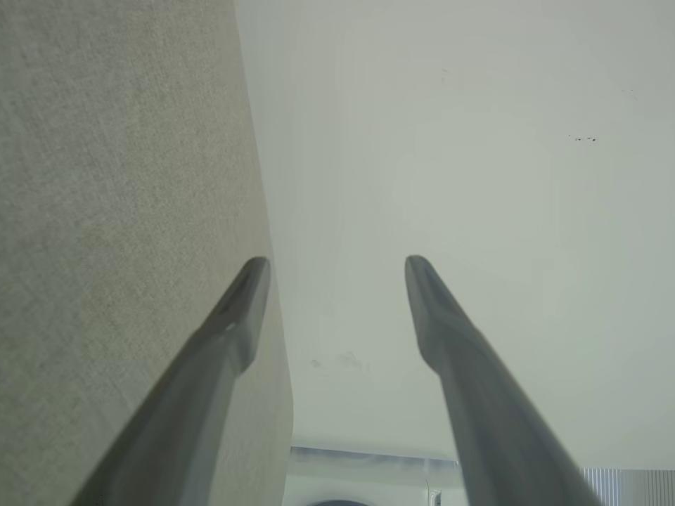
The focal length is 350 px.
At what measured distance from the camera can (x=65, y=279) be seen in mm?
140

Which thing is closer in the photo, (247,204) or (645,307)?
(247,204)

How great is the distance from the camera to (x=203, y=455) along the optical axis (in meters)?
0.063

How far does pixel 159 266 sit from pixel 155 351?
48 mm

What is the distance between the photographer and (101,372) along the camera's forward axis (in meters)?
0.163

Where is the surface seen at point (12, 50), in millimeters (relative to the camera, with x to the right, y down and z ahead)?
(-110, -68, 111)

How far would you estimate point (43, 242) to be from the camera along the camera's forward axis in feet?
0.426

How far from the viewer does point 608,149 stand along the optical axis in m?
0.445

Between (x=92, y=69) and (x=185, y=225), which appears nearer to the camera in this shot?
(x=92, y=69)

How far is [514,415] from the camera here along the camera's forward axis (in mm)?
58

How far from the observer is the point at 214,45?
243 millimetres

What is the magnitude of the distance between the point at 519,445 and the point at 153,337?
194 mm

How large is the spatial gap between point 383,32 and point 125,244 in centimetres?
41.6

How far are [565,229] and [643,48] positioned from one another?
9.94 inches

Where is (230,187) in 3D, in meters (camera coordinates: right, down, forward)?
(-0.086, -0.053, 0.279)

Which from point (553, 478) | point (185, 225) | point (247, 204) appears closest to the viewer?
point (553, 478)

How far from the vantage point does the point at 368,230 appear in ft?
1.881

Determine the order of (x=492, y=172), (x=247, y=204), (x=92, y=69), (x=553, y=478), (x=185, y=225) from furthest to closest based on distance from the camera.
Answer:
(x=492, y=172), (x=247, y=204), (x=185, y=225), (x=92, y=69), (x=553, y=478)

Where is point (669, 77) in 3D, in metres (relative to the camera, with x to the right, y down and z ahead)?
(0.422, -0.224, 0.396)

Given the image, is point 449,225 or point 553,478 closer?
point 553,478

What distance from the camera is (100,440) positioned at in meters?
0.166

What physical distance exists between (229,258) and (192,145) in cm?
9.6

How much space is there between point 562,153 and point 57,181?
21.40 inches
